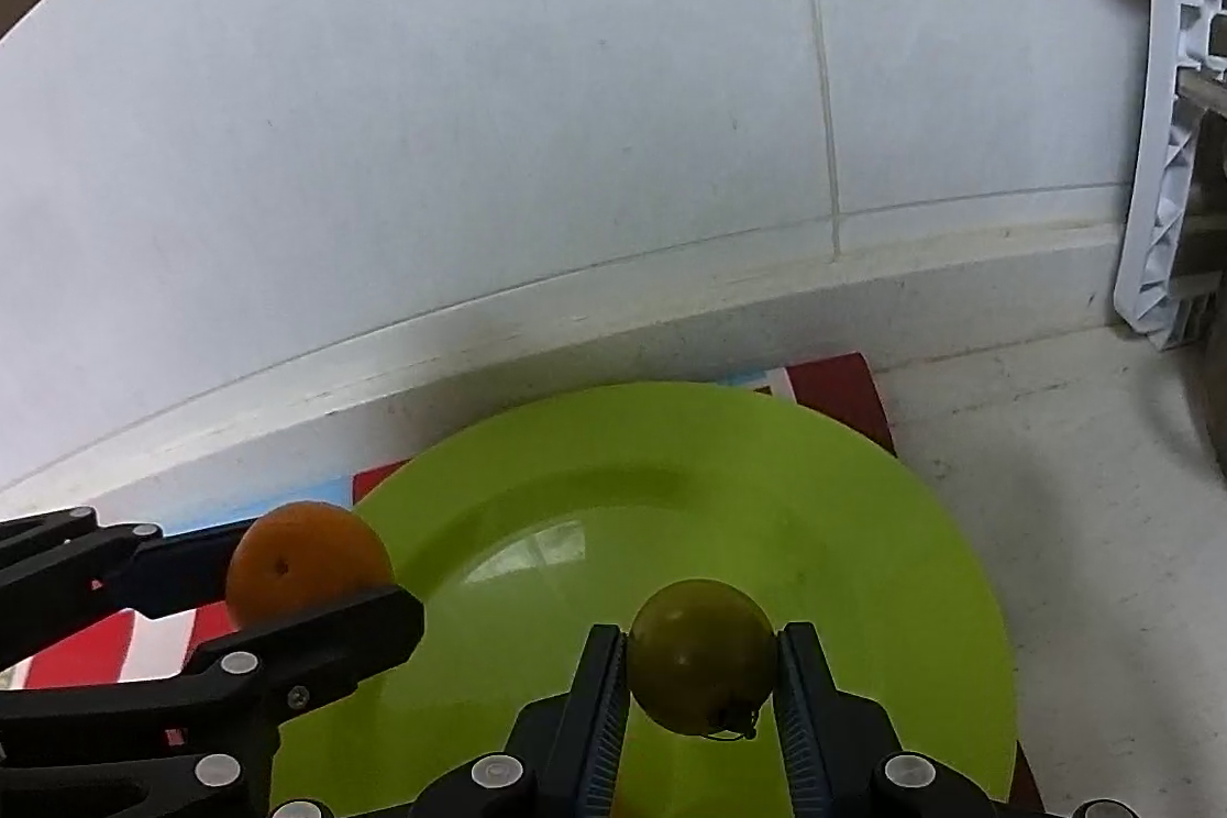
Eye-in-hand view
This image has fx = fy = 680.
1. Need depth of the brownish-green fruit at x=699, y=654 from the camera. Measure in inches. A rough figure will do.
4
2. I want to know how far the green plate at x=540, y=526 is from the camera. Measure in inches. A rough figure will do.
9
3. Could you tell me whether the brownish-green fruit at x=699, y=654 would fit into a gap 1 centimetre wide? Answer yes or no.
No.
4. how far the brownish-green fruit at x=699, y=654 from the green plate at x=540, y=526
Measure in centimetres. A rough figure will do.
13
